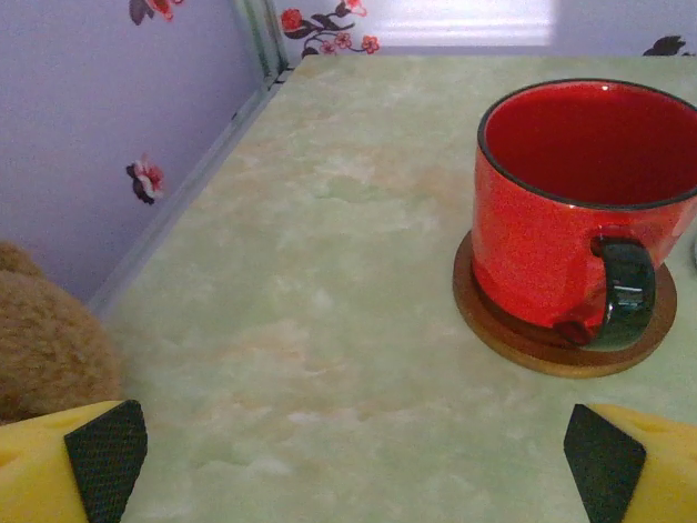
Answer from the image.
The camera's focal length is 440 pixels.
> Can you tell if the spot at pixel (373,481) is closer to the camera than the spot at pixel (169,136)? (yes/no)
yes
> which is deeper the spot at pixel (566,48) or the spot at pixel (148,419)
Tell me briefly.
Looks like the spot at pixel (566,48).
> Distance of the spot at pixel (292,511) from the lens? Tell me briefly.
Its depth is about 18.4 centimeters.
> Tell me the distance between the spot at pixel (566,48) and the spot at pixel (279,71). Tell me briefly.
Best guess: 30.9 centimeters.
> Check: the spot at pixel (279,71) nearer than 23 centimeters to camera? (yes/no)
no
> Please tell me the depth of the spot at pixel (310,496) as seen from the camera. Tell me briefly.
It's roughly 18.7 centimeters from the lens.
